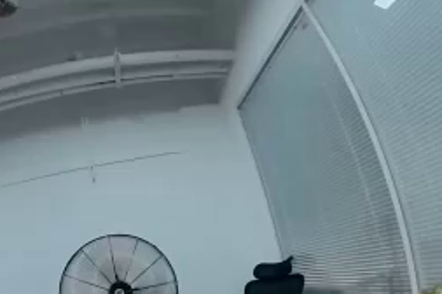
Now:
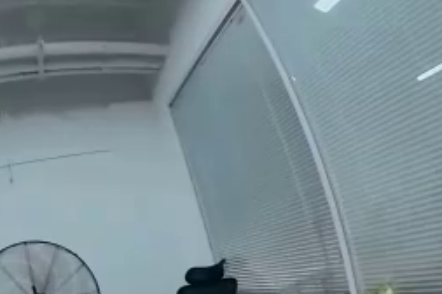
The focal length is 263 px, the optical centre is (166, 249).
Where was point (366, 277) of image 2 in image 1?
[428, 276]
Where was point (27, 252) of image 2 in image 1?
[110, 244]
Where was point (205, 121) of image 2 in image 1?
[274, 123]
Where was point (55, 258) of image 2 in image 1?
[135, 249]
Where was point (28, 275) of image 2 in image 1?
[111, 265]
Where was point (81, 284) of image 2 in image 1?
[159, 274]
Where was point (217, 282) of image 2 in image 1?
[284, 278]
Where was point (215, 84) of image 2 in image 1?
[283, 88]
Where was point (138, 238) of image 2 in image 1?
[210, 234]
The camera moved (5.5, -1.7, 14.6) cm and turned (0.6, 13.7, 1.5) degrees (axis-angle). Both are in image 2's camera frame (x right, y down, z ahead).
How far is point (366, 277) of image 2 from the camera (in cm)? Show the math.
Same point in image 1: (428, 276)
Lens distortion: too large to triangulate
Depth ≈ 92.5 cm
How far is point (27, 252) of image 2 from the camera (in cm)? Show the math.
Same point in image 1: (110, 244)
Lens distortion: too large to triangulate
Depth ≈ 141.0 cm
